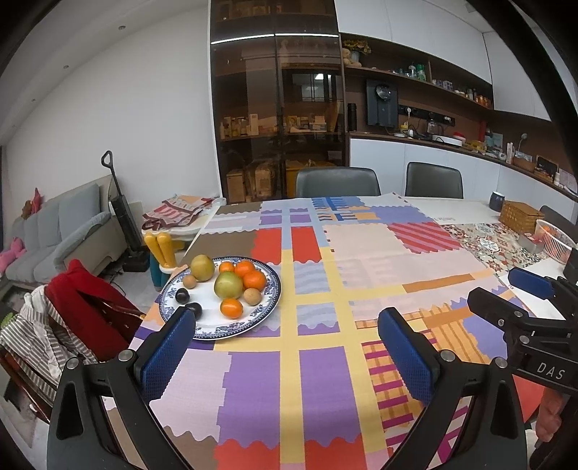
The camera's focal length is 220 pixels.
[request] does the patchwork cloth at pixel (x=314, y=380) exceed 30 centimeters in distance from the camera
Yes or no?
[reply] No.
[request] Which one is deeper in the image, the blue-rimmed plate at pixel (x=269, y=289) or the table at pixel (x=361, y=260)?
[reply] The table.
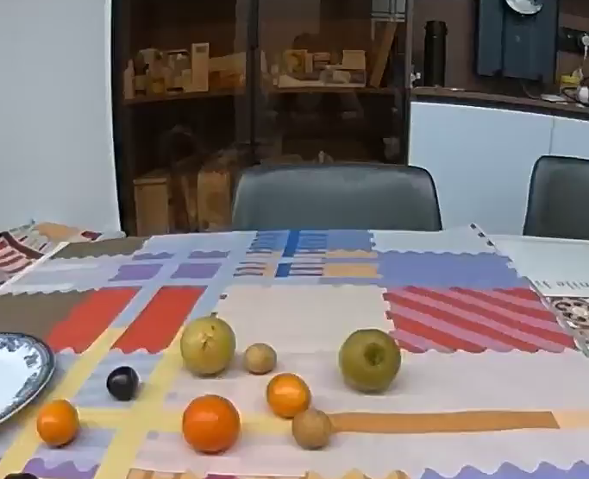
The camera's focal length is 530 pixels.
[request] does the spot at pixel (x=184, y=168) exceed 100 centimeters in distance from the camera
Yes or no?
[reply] Yes.
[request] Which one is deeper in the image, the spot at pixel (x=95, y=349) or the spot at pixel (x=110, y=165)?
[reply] The spot at pixel (x=110, y=165).
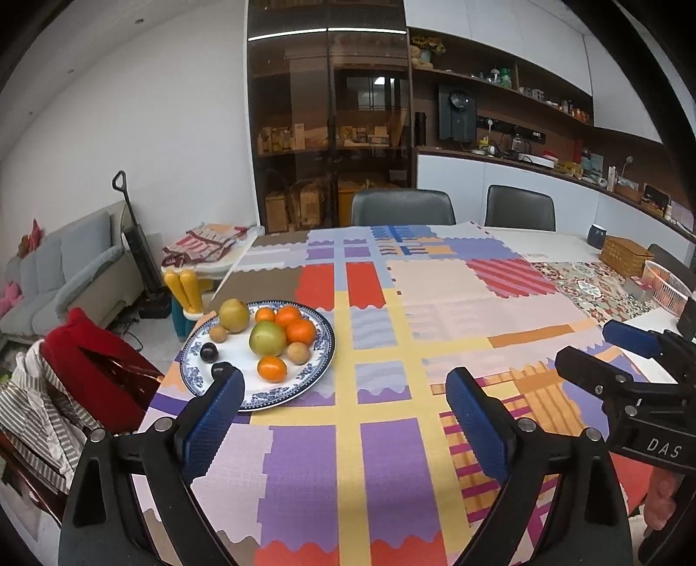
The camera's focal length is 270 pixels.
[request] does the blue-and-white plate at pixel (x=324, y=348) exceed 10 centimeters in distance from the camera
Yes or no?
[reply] Yes.
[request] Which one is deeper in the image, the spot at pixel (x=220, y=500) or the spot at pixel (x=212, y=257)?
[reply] The spot at pixel (x=212, y=257).
